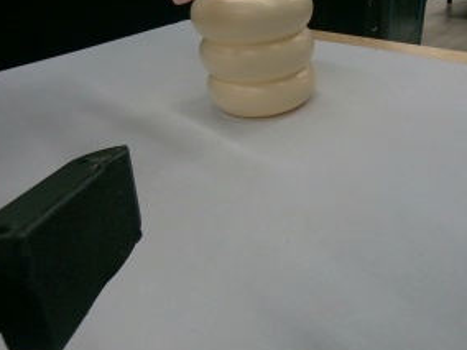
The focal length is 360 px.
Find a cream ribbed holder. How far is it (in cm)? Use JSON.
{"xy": [249, 15], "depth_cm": 26.5}
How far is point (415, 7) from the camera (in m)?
1.869
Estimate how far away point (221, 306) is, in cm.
16.5
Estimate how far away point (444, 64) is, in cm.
38.8
